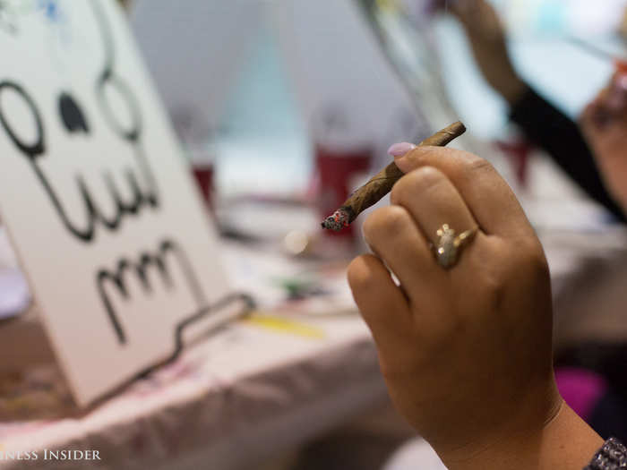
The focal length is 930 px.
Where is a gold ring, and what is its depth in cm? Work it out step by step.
Pixel: (451, 244)
Edges: (438, 263), (475, 226)
Size in the image = √((475 − 438)² + (263 − 226)²) = 52 px
Real size ≈ 2.3 cm
Distance from the camera = focal length × real size ÷ size in the image = 930 × 2.3 ÷ 52 = 41.1 cm
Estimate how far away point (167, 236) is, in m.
0.642
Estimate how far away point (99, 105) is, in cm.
61.9
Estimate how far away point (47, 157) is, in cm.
55.1
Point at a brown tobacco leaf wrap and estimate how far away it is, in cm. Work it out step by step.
Pixel: (393, 175)
Edges: (346, 211), (460, 123)
Size in the image = √((460 − 346)² + (211 − 123)²) = 144 px
Real size ≈ 6.9 cm
Distance from the camera = focal length × real size ÷ size in the image = 930 × 6.9 ÷ 144 = 44.6 cm
